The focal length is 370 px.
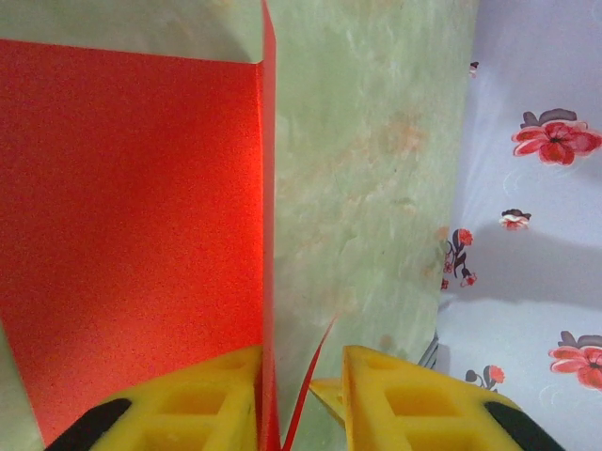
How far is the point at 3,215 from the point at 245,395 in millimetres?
66

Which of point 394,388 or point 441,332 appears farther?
point 441,332

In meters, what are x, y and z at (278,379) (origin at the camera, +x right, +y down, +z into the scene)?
(-0.012, 0.082, 0.197)

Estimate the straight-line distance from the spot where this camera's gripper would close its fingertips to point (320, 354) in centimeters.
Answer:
15.3

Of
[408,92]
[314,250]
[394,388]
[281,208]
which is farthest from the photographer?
[408,92]

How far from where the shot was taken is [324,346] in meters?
0.24

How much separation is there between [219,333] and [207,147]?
0.07 m

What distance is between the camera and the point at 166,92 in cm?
11.1

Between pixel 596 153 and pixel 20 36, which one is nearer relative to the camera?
pixel 20 36

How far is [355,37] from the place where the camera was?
0.719ft

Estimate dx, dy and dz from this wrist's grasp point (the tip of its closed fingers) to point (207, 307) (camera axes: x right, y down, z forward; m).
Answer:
(-0.036, 0.001, 0.043)

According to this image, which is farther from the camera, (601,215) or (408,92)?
(601,215)

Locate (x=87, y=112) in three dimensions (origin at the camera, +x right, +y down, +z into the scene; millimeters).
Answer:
(-54, -28, 92)

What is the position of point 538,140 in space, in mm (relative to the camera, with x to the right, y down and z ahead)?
(381, -136, 587)

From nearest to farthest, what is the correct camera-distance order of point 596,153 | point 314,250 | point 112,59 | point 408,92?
point 112,59 < point 314,250 < point 408,92 < point 596,153

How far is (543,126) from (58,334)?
689 mm

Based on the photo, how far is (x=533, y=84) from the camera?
23.10 inches

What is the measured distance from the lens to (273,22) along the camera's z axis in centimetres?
15.2

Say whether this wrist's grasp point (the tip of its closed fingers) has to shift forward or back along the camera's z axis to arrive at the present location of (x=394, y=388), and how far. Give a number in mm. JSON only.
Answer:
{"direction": "back", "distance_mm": 25}

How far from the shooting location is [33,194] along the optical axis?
8.4cm

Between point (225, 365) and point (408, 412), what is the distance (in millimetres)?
38

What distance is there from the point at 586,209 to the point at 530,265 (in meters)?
0.12

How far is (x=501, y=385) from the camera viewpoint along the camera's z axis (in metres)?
0.64

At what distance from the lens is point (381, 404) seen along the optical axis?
0.06 m

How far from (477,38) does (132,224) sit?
70.3 cm

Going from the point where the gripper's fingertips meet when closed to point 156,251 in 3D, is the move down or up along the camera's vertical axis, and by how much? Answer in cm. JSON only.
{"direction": "up", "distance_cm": 2.2}

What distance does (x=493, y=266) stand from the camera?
0.63m
